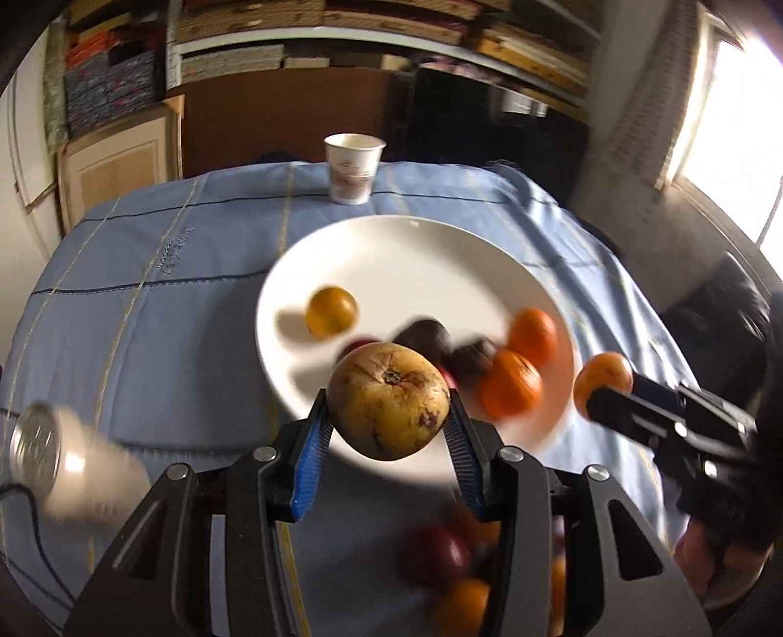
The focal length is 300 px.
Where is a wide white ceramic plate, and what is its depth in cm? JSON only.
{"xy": [416, 255], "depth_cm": 30.0}
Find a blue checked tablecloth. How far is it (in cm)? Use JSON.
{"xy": [147, 294], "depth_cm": 22.5}
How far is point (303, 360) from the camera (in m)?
0.202
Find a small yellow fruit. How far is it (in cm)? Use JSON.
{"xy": [332, 310], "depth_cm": 20.3}
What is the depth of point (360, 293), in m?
0.259
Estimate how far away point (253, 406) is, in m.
0.184
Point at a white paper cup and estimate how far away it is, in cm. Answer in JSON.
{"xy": [354, 169], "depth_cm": 33.1}
